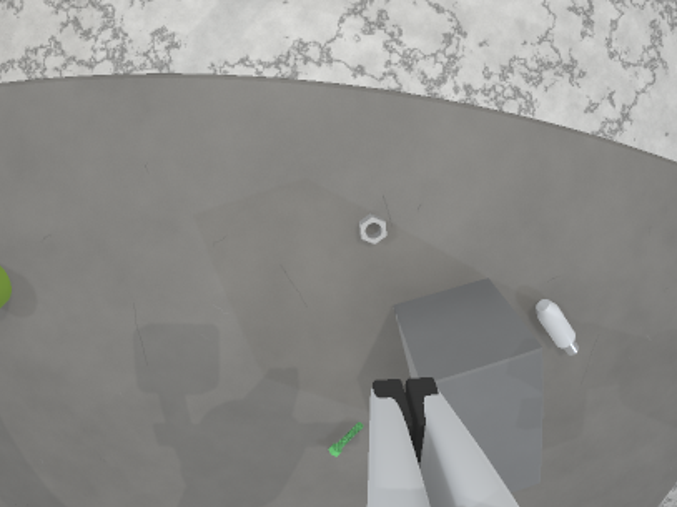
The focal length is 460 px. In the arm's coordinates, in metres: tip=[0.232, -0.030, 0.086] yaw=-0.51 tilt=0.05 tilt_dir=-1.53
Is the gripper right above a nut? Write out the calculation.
Nut: at (376, 235)
Going straight down, the gripper lands at: (352, 229)
Gap right in the image ≈ 0.013 m
Gap up in the image ≈ -0.002 m
Image right, in the arm's axes = (cos(yaw), sin(yaw)) = (cos(-0.51), sin(-0.51)) = (0.873, -0.488)
Image up, in the arm's axes = (-sin(yaw), cos(yaw)) = (0.488, 0.873)
Move = gap right × image right + gap up × image up = 0.013 × (0.873, -0.488) + (-0.002) × (0.488, 0.873) = (0.010, -0.008) m
New position = tip + move = (0.232, -0.030) + (0.010, -0.008) = (0.242, -0.038) m
Distance to move = √(0.010² + (-0.008)²) = 0.013 m
Lined up (within 0.02 m)? 0.013 < 0.02, so yes
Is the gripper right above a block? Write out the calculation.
Block: at (481, 371)
Going straight down, the gripper lands at: (352, 229)
Gap right in the image ≈ 0.050 m
Gap up in the image ≈ -0.040 m
Image right, in the arm's axes = (cos(yaw), sin(yaw)) = (cos(-0.51), sin(-0.51)) = (0.873, -0.488)
Image up, in the arm's axes = (-sin(yaw), cos(yaw)) = (0.488, 0.873)
Move = gap right × image right + gap up × image up = 0.050 × (0.873, -0.488) + (-0.040) × (0.488, 0.873) = (0.024, -0.059) m
New position = tip + move = (0.232, -0.030) + (0.024, -0.059) = (0.256, -0.089) m
Distance to move = √(0.024² + (-0.059)²) = 0.064 m
Lined up (within 0.02 m)? 0.064 ≥ 0.02, so no
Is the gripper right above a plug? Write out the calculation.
Plug: at (556, 326)
Going straight down, the gripper lands at: (352, 229)
Gap right in the image ≈ 0.123 m
Gap up in the image ≈ -0.058 m
Image right, in the arm's axes = (cos(yaw), sin(yaw)) = (cos(-0.51), sin(-0.51)) = (0.873, -0.488)
Image up, in the arm's axes = (-sin(yaw), cos(yaw)) = (0.488, 0.873)
Move = gap right × image right + gap up × image up = 0.123 × (0.873, -0.488) + (-0.058) × (0.488, 0.873) = (0.079, -0.111) m
New position = tip + move = (0.232, -0.030) + (0.079, -0.111) = (0.311, -0.141) m
Distance to move = √(0.079² + (-0.111)²) = 0.136 m
Lined up (within 0.02 m)? 0.136 ≥ 0.02, so no
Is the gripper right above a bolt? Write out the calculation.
Bolt: at (345, 441)
Going straight down, the gripper lands at: (352, 229)
Gap right in the image ≈ -0.005 m
Gap up in the image ≈ -0.145 m
Image right, in the arm's axes = (cos(yaw), sin(yaw)) = (cos(-0.51), sin(-0.51)) = (0.873, -0.488)
Image up, in the arm's axes = (-sin(yaw), cos(yaw)) = (0.488, 0.873)
Move = gap right × image right + gap up × image up = -0.005 × (0.873, -0.488) + (-0.145) × (0.488, 0.873) = (-0.075, -0.124) m
New position = tip + move = (0.232, -0.030) + (-0.075, -0.124) = (0.157, -0.154) m
Distance to move = √((-0.075)² + (-0.124)²) = 0.145 m
Lined up (within 0.02 m)? 0.145 ≥ 0.02, so no
